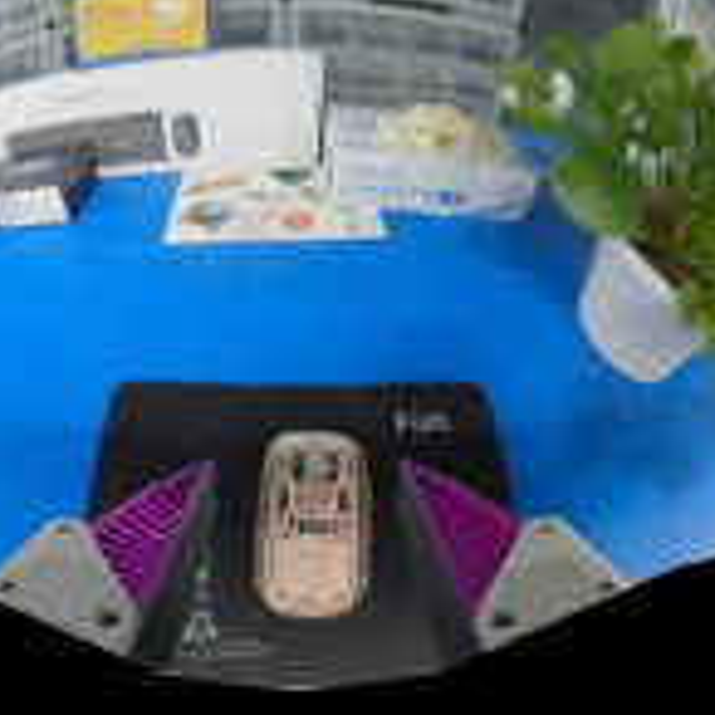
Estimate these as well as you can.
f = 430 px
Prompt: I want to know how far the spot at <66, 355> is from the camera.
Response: About 273 millimetres.

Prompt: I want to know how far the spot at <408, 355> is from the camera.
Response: About 317 millimetres.

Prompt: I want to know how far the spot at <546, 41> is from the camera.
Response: About 267 millimetres.

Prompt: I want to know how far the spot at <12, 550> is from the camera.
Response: About 179 millimetres.

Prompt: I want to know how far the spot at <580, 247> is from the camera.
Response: About 435 millimetres.

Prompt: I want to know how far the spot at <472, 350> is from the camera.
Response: About 327 millimetres.

